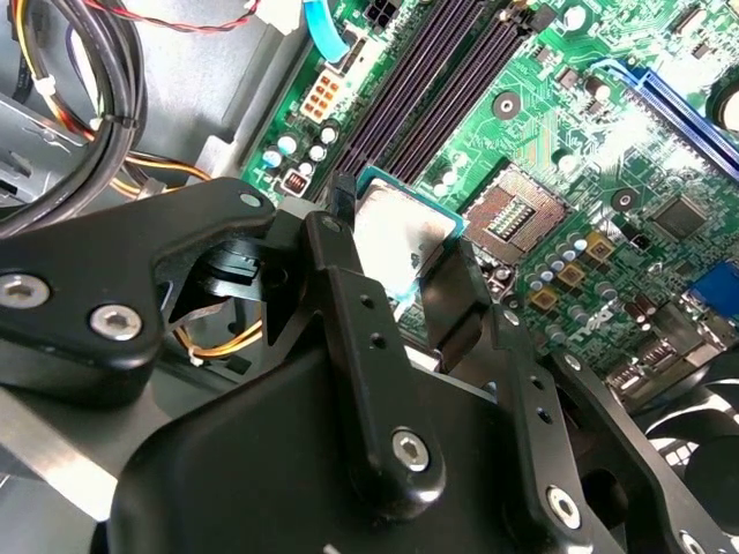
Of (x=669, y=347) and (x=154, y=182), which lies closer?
(x=154, y=182)

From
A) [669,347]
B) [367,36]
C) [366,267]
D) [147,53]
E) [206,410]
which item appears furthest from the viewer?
[669,347]

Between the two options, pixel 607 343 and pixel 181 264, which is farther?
pixel 607 343

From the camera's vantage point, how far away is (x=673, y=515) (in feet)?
0.275

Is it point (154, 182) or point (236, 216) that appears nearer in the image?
point (236, 216)

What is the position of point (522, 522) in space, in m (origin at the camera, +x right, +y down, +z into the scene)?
(0.023, 0.037, 0.068)

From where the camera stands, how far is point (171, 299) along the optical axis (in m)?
0.090

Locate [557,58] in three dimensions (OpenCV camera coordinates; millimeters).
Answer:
(76, -87, 182)

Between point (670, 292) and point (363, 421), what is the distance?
0.238 meters

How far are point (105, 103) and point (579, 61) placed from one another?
18.2 centimetres

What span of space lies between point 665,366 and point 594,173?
0.126 m

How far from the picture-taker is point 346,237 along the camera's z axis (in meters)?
0.114

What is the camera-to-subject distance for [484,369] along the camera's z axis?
107mm

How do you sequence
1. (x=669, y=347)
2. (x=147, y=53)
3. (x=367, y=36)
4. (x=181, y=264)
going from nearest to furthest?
(x=181, y=264)
(x=367, y=36)
(x=147, y=53)
(x=669, y=347)

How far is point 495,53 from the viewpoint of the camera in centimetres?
17.7

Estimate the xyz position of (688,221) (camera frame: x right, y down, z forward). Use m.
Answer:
(0.153, -0.026, 0.216)

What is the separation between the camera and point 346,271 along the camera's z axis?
96mm

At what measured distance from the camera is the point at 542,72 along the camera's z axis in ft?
0.608

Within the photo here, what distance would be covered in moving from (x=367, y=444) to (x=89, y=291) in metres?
0.046

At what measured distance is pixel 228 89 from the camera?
20.9 centimetres

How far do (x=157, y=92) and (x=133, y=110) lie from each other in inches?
2.14

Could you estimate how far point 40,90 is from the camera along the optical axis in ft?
0.505

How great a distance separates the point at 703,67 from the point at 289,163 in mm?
175
